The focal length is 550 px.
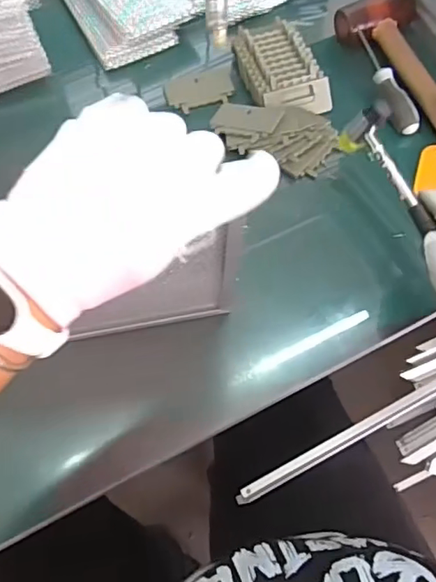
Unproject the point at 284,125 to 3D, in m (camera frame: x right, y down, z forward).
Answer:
(0.077, -0.193, 0.634)

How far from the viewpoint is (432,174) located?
2.106ft

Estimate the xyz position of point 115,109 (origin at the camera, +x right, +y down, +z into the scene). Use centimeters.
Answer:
(-5.3, -9.5, 28.1)

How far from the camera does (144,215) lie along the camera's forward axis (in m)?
0.287

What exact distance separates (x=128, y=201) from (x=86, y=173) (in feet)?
0.083

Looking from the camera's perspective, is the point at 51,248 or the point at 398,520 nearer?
the point at 51,248

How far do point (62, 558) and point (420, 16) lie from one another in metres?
0.833

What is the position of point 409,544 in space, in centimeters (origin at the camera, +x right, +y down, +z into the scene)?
(23.2, 30.6, 67.9)

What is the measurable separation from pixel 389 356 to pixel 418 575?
473 mm

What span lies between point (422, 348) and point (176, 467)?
2.025ft

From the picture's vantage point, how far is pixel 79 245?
281 mm

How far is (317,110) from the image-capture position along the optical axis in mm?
678

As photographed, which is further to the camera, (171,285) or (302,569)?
(171,285)

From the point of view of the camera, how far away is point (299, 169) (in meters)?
0.637

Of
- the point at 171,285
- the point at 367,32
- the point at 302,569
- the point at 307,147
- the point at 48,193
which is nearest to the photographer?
the point at 48,193

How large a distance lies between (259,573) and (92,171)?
0.254 m

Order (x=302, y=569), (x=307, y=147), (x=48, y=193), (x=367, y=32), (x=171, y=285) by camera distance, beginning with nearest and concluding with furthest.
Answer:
(x=48, y=193) < (x=302, y=569) < (x=171, y=285) < (x=307, y=147) < (x=367, y=32)

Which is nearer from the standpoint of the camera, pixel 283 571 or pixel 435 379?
pixel 283 571

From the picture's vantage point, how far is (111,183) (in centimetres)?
28.1

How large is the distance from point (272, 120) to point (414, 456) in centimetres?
44.8

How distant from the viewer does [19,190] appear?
27.4 cm

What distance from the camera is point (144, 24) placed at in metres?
0.676

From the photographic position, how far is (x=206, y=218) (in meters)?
0.293
